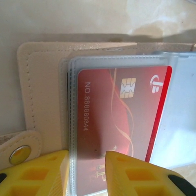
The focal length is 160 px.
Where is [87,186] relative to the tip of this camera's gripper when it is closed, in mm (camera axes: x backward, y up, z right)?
(-11, -23, 0)

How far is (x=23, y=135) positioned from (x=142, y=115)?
6.7cm

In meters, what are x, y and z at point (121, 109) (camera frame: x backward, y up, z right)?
(-0.090, -0.006, 0.013)

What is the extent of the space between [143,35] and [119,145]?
6.7 centimetres

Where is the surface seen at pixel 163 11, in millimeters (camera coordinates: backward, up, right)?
(-95, 49, 37)

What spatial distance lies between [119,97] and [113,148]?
33 millimetres

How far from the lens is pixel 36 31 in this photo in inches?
2.54

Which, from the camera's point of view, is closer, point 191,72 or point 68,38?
point 68,38

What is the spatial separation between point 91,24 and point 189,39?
77 mm

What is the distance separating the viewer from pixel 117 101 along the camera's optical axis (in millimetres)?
87

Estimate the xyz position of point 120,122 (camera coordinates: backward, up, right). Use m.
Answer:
(-0.093, -0.014, 0.013)

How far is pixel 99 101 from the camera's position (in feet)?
0.269

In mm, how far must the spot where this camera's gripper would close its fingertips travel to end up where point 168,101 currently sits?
63

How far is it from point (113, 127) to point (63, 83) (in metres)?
0.039

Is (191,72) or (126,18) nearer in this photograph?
(126,18)

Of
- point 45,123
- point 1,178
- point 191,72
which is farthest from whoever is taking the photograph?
point 191,72

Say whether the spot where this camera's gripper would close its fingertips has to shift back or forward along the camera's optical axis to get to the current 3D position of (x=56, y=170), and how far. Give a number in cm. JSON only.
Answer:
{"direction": "back", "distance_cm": 2.7}

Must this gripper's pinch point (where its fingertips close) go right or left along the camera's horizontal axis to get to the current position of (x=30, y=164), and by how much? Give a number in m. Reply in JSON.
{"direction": "left", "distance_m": 0.024}

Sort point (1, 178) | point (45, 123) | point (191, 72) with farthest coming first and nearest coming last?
1. point (191, 72)
2. point (45, 123)
3. point (1, 178)

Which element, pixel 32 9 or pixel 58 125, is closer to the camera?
pixel 32 9

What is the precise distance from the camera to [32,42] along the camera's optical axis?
0.214ft

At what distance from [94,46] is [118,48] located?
14 millimetres

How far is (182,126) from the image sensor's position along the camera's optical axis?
126 millimetres

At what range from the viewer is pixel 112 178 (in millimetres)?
73

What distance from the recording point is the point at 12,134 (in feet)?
0.240

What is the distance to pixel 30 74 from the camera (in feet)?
0.222

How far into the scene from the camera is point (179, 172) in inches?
7.80
